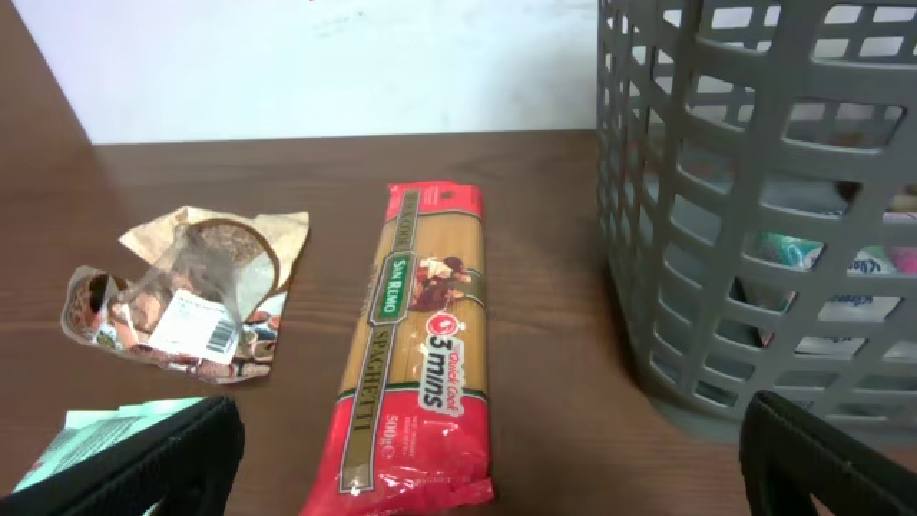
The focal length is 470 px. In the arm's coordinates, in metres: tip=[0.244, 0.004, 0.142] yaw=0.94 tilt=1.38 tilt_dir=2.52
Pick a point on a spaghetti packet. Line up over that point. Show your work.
Spaghetti packet: at (416, 351)
Where the gripper would land: below the image
Gap right in the image ≈ -0.033 m
Gap up in the image ≈ 0.132 m
Image right, in the arm's axes = (cos(yaw), sin(yaw)) = (cos(0.94), sin(0.94)) = (0.590, 0.808)
Image up, in the arm's axes = (-sin(yaw), cos(yaw)) = (-0.808, 0.590)
Move = gap right · image right + gap up · image up = -0.033 · (0.590, 0.808) + 0.132 · (-0.808, 0.590) = (-0.126, 0.051) m
Target = tip + move = (0.244, 0.004) + (-0.126, 0.051) = (0.118, 0.055) m
Length of the move = √((-0.126)² + 0.051²) = 0.136 m
Already lined up (within 0.02 m)? 0.136 ≥ 0.02, so no
